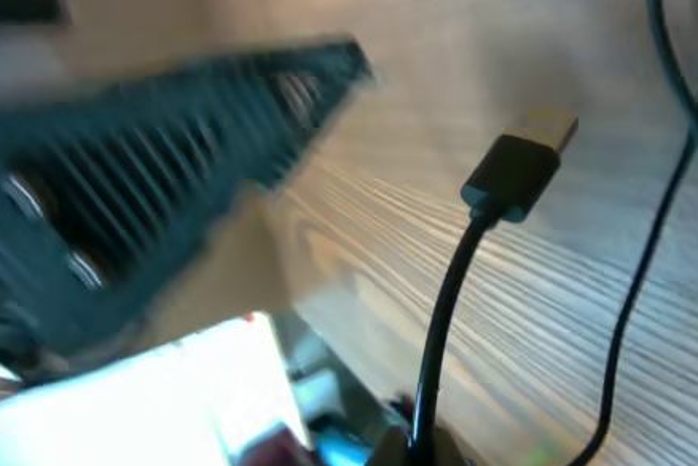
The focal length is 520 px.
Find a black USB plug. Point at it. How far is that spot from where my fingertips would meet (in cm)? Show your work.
Where the fingertips would meet: pixel (419, 450), depth: about 9.5 cm
Black USB plug: pixel (515, 171), depth: about 11.6 cm
Forward = object depth - fingertip depth = 11.6 - 9.5 = 2.1 cm
Right of the fingertips: about 2.2 cm
Down from the fingertips: about -5.5 cm
Straight-line distance = sqrt(forward^2 + right^2 + down^2) = sqrt(2.1^2 + 2.2^2 + (-5.5)^2) = 6.3 cm
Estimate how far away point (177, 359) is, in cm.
240.2
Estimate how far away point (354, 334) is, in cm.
59.9
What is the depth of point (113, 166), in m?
0.121
